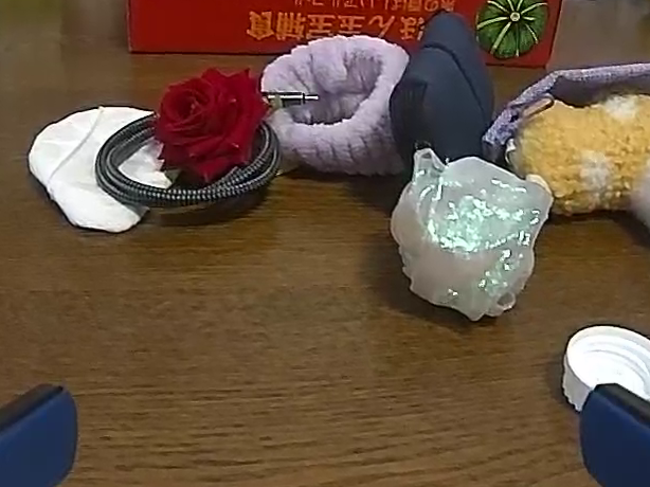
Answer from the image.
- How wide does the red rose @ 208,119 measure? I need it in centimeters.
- 5.4 cm
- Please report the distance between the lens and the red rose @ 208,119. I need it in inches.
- 14.3 in
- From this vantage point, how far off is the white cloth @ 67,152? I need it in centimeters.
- 37.9 cm
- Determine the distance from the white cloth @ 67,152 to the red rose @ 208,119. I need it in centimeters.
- 7.7 cm
